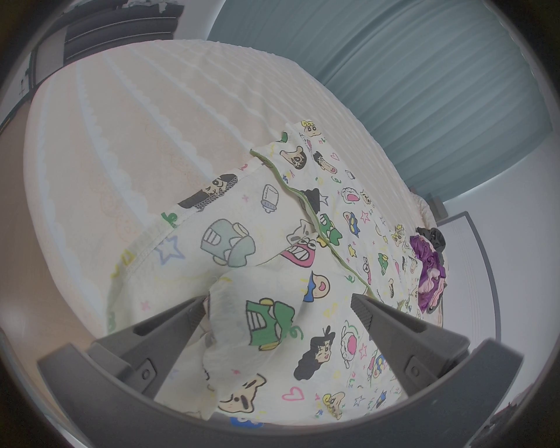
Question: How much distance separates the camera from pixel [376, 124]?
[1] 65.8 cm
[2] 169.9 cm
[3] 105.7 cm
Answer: [3]

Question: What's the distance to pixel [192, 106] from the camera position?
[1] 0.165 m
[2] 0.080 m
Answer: [1]

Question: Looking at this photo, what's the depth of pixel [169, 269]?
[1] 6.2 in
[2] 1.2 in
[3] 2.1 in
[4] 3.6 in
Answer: [4]

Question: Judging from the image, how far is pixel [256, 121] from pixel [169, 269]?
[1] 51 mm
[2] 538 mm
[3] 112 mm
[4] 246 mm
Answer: [4]

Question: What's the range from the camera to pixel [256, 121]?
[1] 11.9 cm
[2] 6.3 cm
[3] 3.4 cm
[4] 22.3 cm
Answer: [4]

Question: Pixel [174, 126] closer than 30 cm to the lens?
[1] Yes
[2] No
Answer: [1]

